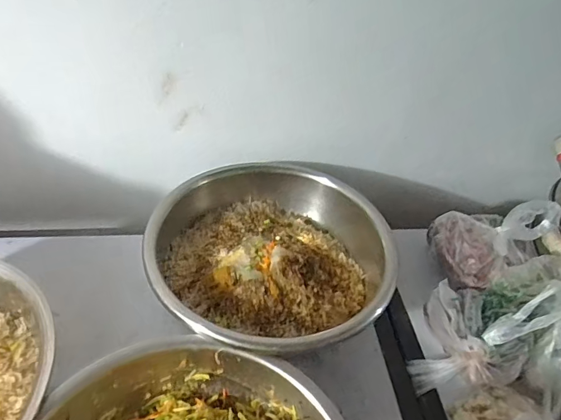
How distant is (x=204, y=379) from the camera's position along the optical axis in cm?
57.8

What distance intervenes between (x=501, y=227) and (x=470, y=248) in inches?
3.00

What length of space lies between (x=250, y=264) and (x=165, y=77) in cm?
36.4

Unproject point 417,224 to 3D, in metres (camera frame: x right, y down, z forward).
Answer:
(0.357, 0.038, 1.111)

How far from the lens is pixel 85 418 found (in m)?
0.520

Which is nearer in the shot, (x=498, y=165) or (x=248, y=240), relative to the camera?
(x=248, y=240)

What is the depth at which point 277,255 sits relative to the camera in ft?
2.222

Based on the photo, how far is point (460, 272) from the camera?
0.774 meters

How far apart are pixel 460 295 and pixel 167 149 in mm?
598

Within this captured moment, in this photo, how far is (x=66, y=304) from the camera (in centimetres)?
71.4

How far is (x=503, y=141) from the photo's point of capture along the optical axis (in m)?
1.180

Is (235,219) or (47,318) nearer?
(47,318)

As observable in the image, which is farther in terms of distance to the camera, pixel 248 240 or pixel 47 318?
pixel 248 240

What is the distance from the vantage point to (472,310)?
2.292 ft

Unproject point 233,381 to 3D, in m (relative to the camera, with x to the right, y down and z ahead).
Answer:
(-0.064, 0.233, 0.579)

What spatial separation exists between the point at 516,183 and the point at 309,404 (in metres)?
0.977

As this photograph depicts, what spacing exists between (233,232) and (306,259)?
5.66 inches

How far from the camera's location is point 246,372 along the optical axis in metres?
0.558

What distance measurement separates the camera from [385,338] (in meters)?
0.720

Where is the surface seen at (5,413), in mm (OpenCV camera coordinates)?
(-335, 248, 521)

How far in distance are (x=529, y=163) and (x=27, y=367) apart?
46.99 inches

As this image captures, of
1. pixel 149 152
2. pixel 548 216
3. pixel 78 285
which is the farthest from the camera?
pixel 149 152

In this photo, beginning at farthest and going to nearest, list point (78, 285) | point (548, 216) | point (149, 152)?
point (149, 152) → point (78, 285) → point (548, 216)
